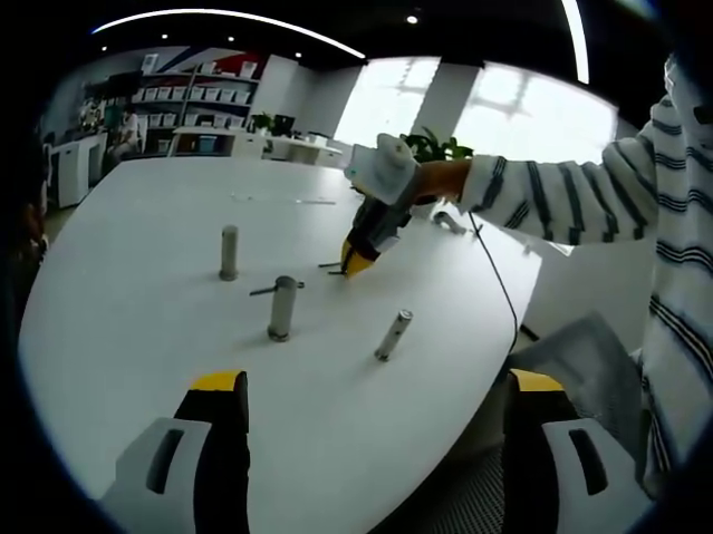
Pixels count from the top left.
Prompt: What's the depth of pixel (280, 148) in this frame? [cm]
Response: Depth: 417.0 cm.

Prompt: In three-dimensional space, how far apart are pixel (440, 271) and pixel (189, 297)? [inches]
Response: Straight line: 18.1 in.

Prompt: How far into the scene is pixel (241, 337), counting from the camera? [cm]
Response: Depth: 20.2 cm.

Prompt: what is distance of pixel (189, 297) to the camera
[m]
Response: I'd estimate 0.214 m.

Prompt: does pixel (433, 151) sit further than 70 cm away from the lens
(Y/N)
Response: Y

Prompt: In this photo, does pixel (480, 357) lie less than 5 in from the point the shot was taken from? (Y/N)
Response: N

